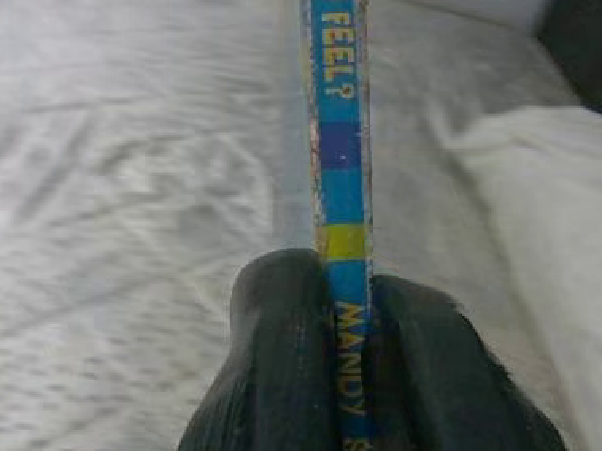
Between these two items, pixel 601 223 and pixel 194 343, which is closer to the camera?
pixel 194 343

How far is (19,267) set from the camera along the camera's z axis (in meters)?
0.526

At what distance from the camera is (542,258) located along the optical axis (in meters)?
0.621

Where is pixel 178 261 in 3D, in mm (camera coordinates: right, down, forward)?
(-110, 33, 583)

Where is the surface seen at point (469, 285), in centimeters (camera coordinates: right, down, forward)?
(18.0, 6.4, 68.1)

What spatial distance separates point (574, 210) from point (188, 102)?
484 millimetres

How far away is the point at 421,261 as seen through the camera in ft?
2.266

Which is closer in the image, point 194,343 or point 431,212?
point 194,343

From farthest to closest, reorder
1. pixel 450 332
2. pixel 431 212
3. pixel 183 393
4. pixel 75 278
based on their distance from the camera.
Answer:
pixel 431 212 → pixel 75 278 → pixel 183 393 → pixel 450 332

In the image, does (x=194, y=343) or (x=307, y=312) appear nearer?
(x=307, y=312)

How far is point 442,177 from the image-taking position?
0.861 meters

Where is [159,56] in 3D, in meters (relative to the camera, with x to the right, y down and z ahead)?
(-0.198, -0.238, 0.921)

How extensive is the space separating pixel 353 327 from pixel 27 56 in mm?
844

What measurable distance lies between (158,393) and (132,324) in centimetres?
7.0

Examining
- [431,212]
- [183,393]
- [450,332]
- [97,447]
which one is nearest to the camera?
[450,332]

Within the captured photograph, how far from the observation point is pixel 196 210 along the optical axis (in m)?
0.653

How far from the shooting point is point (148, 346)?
1.618 feet

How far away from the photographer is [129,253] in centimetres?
57.4

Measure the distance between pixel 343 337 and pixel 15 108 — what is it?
0.718 metres

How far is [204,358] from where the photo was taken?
498 mm

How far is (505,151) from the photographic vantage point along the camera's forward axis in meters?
0.768

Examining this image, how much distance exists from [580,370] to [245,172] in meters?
0.404

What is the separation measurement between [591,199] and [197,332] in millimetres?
395
